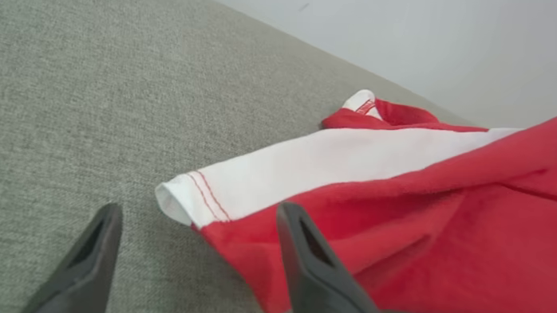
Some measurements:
**Question:** Guess how far the surface at <551, 265> is from the lens. Measure in cm. Just the number.
**Answer:** 18.4

**Question:** Guess how far the surface at <294, 226> is from the lens. Measure in cm. Just the number.
**Answer:** 9.5

**Question:** Guess how far the surface at <31, 245> is from the lens. Measure in cm. Just the number.
**Answer:** 10.0

**Question:** Guess how far the surface at <24, 217> is from the lens. Measure in cm. Just the number.
**Answer:** 10.4

**Question:** Guess how far the surface at <295, 236> is from the lens. Measure in cm. Just the number.
**Answer:** 9.2

